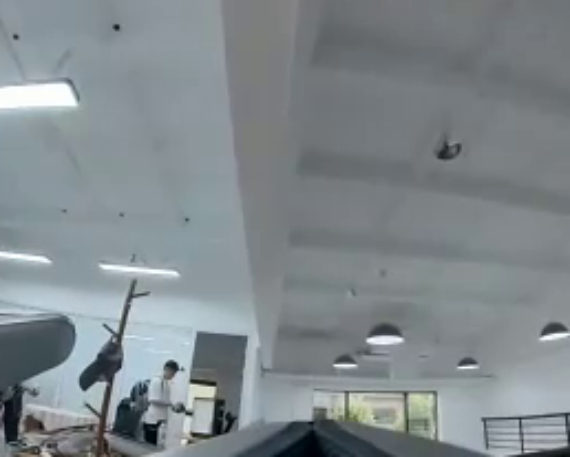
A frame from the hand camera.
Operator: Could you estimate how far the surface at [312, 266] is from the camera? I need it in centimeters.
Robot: Somewhere near 530.0 cm.
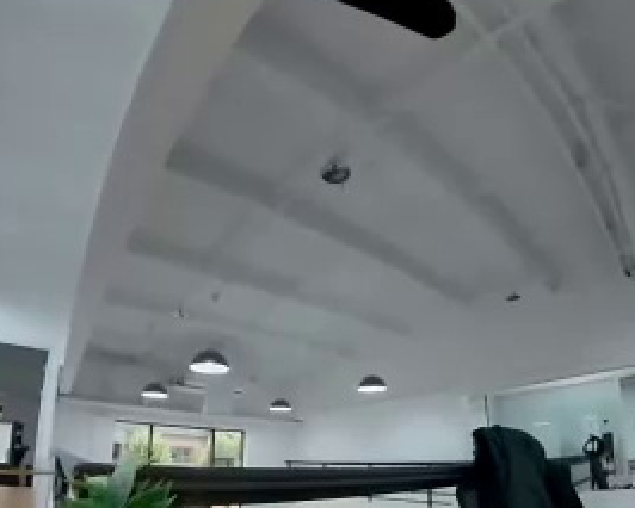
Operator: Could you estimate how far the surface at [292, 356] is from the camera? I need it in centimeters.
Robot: Somewhere near 753.1 cm.
